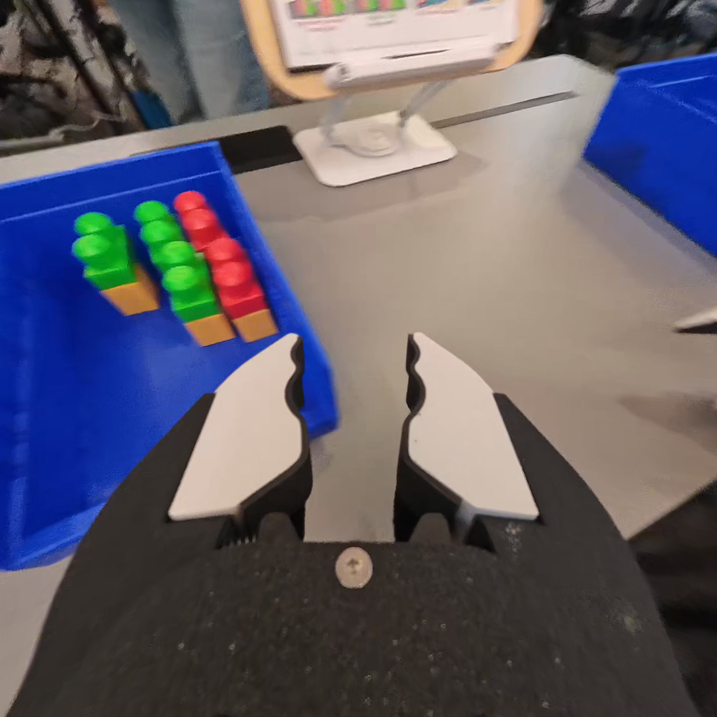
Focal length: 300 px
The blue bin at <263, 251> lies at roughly 9 inches from the camera.
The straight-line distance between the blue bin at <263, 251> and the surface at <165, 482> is 8 inches.
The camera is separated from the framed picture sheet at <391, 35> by 12 inches.
